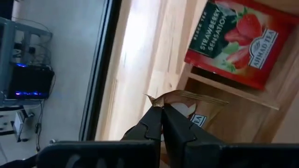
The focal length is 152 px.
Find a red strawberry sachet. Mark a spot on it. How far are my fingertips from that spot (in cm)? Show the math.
Where the fingertips would meet: pixel (164, 112), depth: about 11.0 cm
Red strawberry sachet: pixel (236, 44), depth: about 12.6 cm
Ahead = object depth - fingertip depth = 12.6 - 11.0 = 1.6 cm
Right of the fingertips: about 6.2 cm
Down from the fingertips: about -5.4 cm
Total distance = sqrt(ahead^2 + right^2 + down^2) = sqrt(1.6^2 + 6.2^2 + (-5.4)^2) = 8.4 cm
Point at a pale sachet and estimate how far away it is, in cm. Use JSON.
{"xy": [196, 110], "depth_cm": 10.6}
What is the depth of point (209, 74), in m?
0.137
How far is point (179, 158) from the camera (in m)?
0.067
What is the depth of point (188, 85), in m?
0.140
